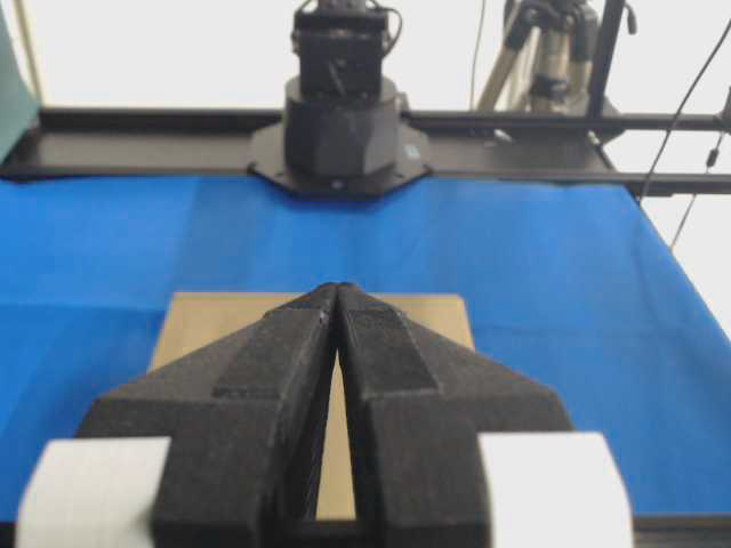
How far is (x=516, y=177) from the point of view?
28.89 inches

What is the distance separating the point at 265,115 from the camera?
2.731ft

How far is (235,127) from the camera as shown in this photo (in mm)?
833

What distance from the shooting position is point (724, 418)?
43.8cm

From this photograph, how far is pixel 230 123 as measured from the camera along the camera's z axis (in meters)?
0.83

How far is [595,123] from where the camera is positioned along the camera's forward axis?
85.5 cm

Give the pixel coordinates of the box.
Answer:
(206, 325)
